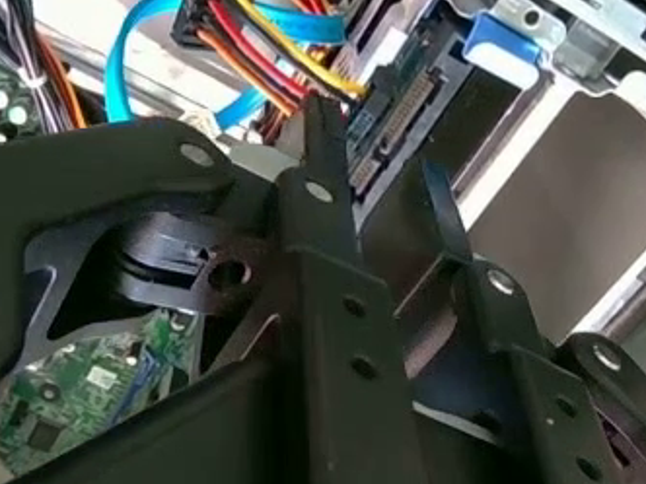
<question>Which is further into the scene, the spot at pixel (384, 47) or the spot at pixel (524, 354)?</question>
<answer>The spot at pixel (384, 47)</answer>
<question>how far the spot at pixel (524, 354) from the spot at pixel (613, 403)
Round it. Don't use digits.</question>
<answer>Two centimetres</answer>
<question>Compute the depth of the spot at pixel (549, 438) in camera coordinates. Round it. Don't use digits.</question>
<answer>Nine centimetres</answer>
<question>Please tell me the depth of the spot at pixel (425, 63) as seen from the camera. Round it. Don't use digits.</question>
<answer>Eighteen centimetres</answer>
